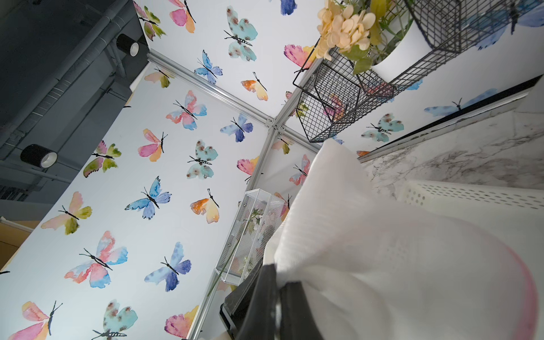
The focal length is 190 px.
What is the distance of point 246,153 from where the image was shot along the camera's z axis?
797mm

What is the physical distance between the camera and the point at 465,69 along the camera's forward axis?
432mm

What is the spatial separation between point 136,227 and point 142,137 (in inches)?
11.69

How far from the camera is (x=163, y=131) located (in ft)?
2.36

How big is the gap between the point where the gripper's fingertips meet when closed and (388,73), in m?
0.35

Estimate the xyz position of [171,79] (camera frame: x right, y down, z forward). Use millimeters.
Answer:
(-408, -331, 758)

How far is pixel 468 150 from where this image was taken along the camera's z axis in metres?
0.45

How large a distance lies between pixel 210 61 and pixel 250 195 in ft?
1.51

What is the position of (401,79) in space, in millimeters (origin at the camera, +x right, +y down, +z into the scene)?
(203, -133, 303)

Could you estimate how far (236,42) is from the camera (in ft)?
1.85

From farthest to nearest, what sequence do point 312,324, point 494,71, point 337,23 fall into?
point 494,71 → point 337,23 → point 312,324

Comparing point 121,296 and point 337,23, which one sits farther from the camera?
point 121,296

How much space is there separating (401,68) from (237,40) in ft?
1.48

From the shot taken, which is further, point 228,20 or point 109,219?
point 109,219

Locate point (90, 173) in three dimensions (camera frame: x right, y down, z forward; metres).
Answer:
(-0.609, 0.015, 0.632)

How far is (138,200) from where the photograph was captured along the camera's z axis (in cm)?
65.7

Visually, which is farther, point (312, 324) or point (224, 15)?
point (224, 15)

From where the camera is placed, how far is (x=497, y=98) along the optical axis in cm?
45.0

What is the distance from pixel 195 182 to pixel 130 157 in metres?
0.23

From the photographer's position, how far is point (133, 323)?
1.926ft

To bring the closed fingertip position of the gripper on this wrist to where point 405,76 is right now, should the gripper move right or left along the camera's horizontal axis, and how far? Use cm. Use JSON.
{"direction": "right", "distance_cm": 20.6}

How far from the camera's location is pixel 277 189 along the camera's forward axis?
81.2 cm

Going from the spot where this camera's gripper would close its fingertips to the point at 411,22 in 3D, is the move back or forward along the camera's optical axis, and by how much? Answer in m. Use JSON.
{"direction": "forward", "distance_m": 0.170}

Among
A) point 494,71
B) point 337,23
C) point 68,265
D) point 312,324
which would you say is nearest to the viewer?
point 312,324

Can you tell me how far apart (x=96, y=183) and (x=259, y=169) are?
553 millimetres

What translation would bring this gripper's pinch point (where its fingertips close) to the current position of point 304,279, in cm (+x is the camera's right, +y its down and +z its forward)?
(1.3, -0.5, -1.0)

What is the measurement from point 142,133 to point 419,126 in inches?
37.61
